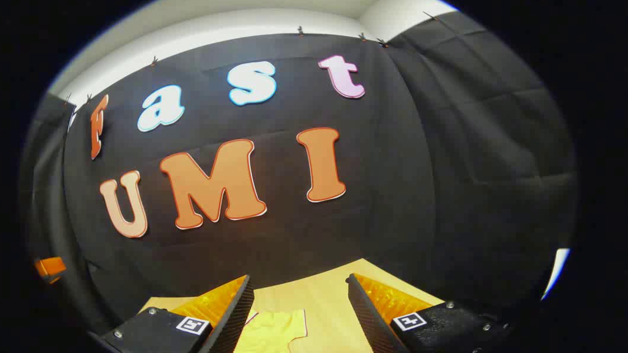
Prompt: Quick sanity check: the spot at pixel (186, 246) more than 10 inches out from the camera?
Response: yes

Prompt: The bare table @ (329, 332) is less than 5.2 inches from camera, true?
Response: no

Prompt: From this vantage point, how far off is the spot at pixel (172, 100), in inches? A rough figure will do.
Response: 21

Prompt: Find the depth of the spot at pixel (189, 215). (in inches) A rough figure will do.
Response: 21

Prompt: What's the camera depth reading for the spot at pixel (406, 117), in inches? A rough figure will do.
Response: 29

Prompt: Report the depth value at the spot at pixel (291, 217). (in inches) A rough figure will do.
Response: 26

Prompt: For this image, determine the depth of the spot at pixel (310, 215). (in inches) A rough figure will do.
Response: 26

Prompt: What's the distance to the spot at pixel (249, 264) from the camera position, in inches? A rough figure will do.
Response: 24

